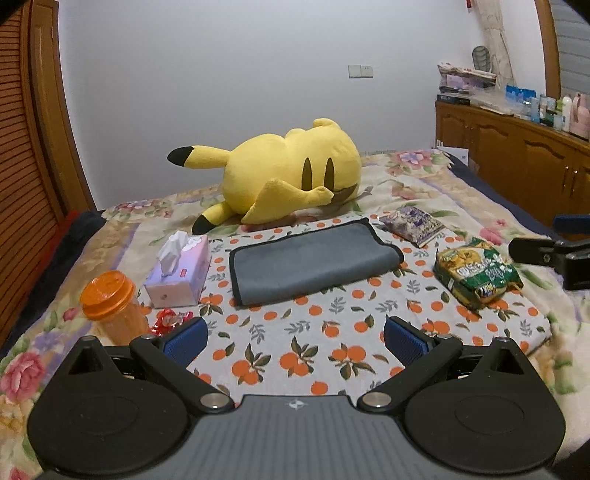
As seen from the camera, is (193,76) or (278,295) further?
(193,76)

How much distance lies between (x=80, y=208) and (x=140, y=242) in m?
1.27

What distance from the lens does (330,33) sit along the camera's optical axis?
1307 millimetres

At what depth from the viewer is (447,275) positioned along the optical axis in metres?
0.41

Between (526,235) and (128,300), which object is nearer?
(128,300)

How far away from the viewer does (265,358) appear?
0.35 metres

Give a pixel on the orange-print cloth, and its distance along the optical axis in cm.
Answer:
(295, 355), 35.3 cm

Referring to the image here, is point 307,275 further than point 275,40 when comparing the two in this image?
No

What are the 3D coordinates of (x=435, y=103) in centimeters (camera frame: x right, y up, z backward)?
(102.8, 113.5, -162.5)

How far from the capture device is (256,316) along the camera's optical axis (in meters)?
0.42

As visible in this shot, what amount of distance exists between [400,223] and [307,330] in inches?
12.98

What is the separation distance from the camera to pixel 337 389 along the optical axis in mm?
301

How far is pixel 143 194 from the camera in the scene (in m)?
1.66

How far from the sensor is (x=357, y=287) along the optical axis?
455 millimetres

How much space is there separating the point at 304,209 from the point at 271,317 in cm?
35.7

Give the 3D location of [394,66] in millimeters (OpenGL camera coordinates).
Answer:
(664, 1295, -1460)

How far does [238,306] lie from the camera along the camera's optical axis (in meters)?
0.44

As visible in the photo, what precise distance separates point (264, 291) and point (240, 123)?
1457 mm
